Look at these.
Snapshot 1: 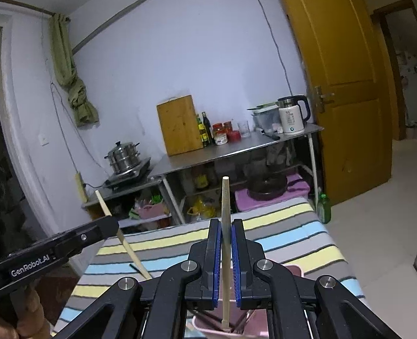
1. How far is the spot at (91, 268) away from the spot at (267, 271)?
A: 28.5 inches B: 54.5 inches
A
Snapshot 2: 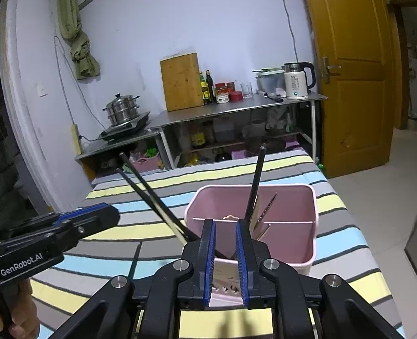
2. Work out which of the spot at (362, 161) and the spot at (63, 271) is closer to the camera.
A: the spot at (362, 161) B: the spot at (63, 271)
B
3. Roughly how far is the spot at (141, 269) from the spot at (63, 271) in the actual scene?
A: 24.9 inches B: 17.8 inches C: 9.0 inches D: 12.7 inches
C
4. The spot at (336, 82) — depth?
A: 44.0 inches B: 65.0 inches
A
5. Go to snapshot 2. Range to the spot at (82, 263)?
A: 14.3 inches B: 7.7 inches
A
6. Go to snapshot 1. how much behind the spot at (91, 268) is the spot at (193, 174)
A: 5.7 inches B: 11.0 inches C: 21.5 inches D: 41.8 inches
D
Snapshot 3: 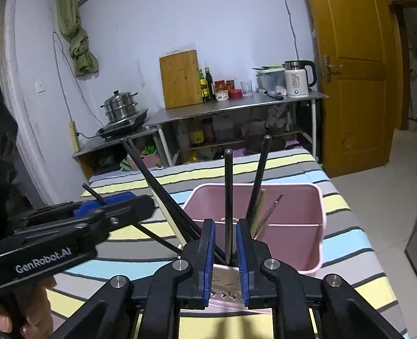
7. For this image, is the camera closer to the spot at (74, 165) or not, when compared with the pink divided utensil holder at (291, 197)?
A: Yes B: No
B
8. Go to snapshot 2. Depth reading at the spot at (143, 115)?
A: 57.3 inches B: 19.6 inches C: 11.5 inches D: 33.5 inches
A
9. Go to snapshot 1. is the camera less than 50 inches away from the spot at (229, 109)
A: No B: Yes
A
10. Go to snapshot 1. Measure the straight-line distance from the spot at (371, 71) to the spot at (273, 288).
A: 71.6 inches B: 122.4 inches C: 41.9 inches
A
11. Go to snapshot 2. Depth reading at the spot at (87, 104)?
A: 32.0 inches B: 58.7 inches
B
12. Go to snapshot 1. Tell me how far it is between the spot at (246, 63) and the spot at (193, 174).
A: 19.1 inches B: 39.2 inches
B
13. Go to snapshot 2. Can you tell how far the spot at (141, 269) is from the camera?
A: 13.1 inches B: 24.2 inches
A
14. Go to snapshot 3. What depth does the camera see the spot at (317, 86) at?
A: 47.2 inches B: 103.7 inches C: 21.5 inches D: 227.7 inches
A
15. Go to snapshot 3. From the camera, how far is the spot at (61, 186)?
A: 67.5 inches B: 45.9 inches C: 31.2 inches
B
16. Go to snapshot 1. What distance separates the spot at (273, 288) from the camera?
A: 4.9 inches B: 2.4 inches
B
